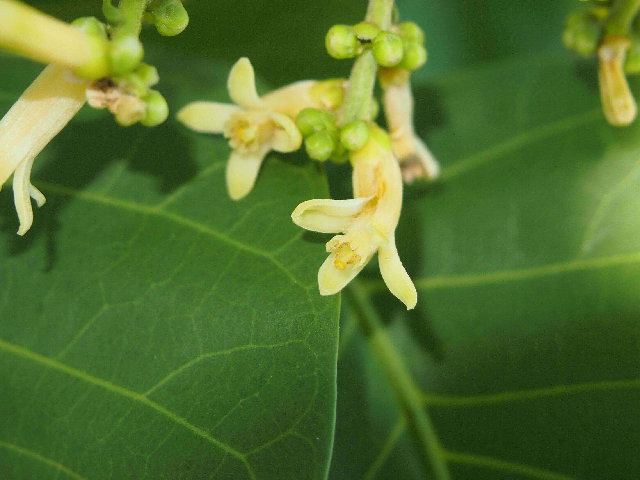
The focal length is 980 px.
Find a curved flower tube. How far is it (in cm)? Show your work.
Position in the image: (362, 222)
Endpoints: (339, 290), (371, 127)
Apparent span = sqrt((371 - 339)^2 + (290 - 127)^2) = 166 px
Real span ≈ 1.2 cm
Depth = focal length * real span / apparent span = 980 * 1.2 / 166 = 7.1 cm
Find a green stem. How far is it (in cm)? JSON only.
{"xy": [380, 19], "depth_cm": 7.2}
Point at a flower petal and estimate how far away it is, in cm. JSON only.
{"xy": [28, 130], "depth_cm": 6.7}
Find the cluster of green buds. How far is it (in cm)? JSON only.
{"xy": [380, 44], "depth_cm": 6.9}
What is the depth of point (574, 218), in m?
0.092
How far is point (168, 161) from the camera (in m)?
0.085
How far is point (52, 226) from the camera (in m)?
0.081
